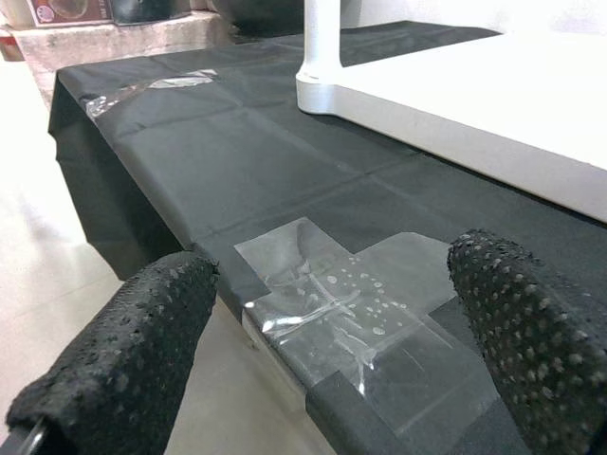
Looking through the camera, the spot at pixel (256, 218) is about 229 millimeters away.
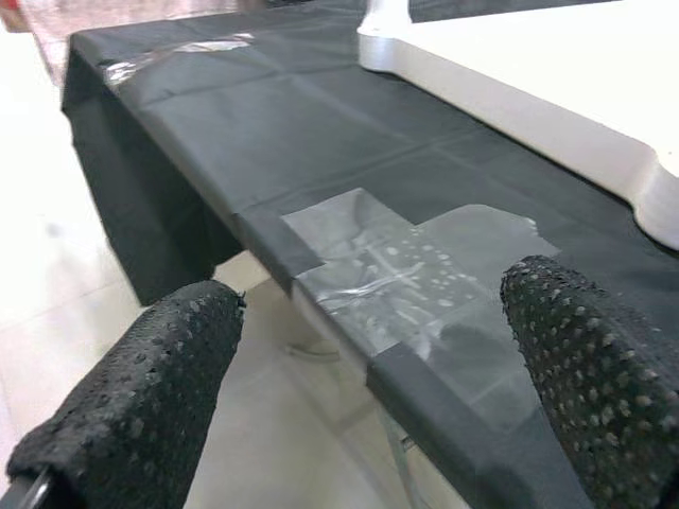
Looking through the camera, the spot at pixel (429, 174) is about 246 millimeters away.
